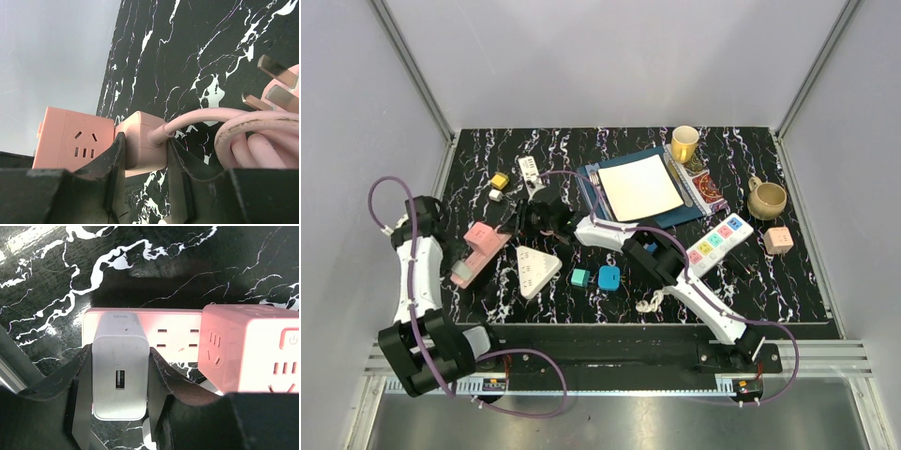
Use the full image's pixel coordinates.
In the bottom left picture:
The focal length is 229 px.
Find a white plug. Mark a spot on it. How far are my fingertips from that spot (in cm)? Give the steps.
Where the fingertips would meet: at (122, 348), depth ≈ 14.9 cm
White plug: at (118, 375), depth ≈ 12.9 cm
Forward = object depth − fingertip depth = 12.9 − 14.9 = -2.0 cm
Right of the fingertips ≈ -0.2 cm
Down from the fingertips ≈ 1.2 cm
Straight-line distance = √(forward² + right² + down²) = √((-2.0)² + (-0.2)² + 1.2²) = 2.3 cm
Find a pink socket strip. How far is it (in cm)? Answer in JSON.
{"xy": [171, 336], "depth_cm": 19.7}
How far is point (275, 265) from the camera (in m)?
0.23
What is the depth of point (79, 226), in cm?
20.5
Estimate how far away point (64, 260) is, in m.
0.22
